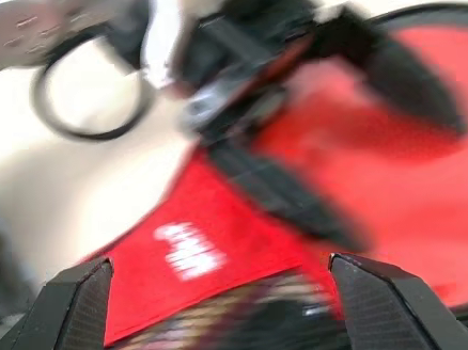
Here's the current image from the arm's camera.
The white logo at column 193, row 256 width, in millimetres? 21 millimetres
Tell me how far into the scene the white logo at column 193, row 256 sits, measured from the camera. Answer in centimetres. 20.2 centimetres
